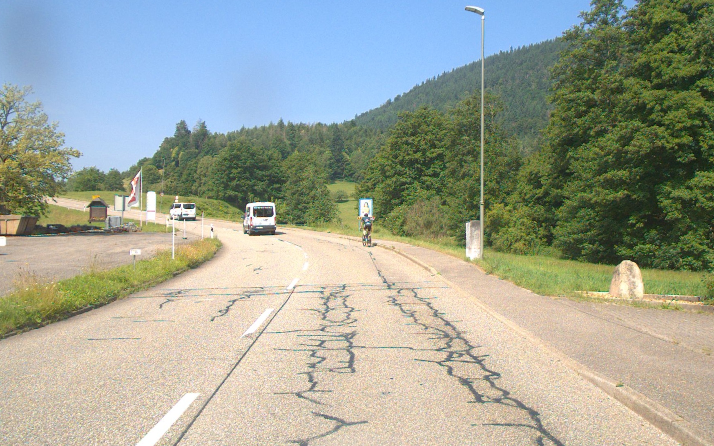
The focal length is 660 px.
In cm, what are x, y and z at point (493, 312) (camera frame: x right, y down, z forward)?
(220, 137, 1056)

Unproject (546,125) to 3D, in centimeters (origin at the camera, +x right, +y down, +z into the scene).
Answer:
(1644, -805, 5686)

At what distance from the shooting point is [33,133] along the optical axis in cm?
4771

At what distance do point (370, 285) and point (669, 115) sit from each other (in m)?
31.1

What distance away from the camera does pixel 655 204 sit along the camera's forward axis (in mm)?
45843

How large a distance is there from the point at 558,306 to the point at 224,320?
5.48 m

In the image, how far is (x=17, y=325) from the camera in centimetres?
1016

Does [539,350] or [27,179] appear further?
[27,179]

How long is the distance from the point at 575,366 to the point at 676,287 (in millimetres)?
8781

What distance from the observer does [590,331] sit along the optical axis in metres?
8.48

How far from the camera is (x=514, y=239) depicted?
205 ft

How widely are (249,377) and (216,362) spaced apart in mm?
893

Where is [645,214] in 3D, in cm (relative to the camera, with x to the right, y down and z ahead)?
(2047, -59, 4645)

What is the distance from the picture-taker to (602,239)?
1921 inches

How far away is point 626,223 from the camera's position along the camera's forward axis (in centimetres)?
4601

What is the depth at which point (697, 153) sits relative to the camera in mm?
41635

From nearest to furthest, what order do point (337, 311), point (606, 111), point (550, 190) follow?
point (337, 311)
point (606, 111)
point (550, 190)

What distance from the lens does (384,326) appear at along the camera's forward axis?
9445 mm

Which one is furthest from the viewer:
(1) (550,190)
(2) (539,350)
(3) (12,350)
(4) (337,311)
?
(1) (550,190)

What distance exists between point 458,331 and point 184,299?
7.03m

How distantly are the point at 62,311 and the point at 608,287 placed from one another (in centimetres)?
1064

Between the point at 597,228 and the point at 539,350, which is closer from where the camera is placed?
the point at 539,350

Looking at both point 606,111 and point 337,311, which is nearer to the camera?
point 337,311
